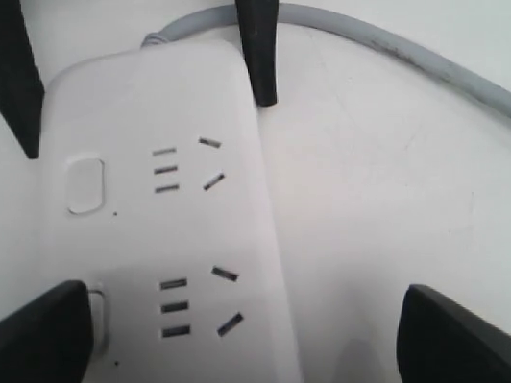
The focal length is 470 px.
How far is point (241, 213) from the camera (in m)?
0.12
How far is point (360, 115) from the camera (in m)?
0.16
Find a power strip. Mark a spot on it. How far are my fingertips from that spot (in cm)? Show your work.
Where the fingertips would meet: pixel (244, 342), depth: about 12.0 cm
Power strip: pixel (158, 213), depth: about 12.8 cm
Forward = object depth - fingertip depth = 12.8 - 12.0 = 0.8 cm
Right of the fingertips: about -2.3 cm
Down from the fingertips: about -3.3 cm
Total distance = sqrt(forward^2 + right^2 + down^2) = sqrt(0.8^2 + (-2.3)^2 + (-3.3)^2) = 4.1 cm
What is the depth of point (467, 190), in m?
0.15
